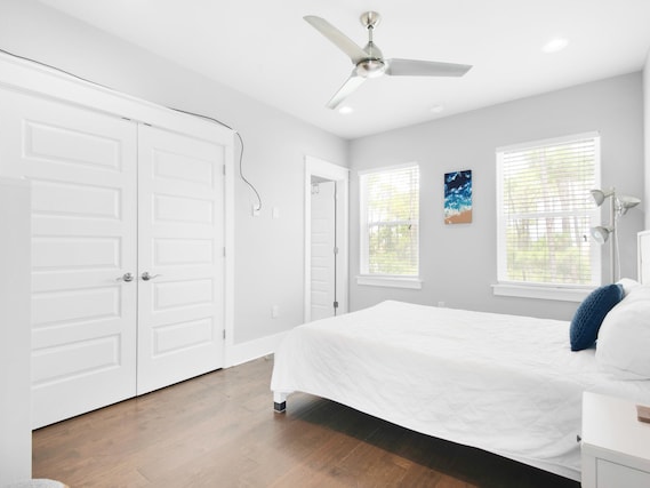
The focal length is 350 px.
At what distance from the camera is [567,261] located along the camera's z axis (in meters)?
3.39

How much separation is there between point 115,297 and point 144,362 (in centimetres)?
58

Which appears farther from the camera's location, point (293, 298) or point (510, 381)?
point (293, 298)

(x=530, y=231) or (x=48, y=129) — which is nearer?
(x=48, y=129)

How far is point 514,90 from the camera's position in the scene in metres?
3.43

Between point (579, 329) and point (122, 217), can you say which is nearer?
point (579, 329)

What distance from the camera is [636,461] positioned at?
0.88m

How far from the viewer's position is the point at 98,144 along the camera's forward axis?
259cm

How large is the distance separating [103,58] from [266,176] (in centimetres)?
171

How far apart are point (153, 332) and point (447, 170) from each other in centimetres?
350

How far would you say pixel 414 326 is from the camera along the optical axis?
248cm

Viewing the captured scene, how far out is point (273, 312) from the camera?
3.95 meters

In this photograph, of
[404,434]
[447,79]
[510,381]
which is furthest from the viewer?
[447,79]

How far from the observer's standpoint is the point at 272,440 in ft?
6.96

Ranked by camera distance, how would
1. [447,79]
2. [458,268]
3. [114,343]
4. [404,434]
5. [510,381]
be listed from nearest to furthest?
1. [510,381]
2. [404,434]
3. [114,343]
4. [447,79]
5. [458,268]

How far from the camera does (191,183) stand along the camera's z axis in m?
3.16

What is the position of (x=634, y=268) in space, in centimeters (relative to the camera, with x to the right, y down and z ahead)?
(279, 22, 304)

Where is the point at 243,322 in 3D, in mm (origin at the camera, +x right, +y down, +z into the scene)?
(-825, 808, 3626)

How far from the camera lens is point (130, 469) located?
1883 mm

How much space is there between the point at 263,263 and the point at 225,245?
55 centimetres

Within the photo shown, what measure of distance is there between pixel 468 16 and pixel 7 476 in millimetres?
3269

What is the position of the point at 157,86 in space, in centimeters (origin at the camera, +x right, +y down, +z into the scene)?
(-138, -130, 295)

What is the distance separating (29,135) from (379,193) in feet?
12.1
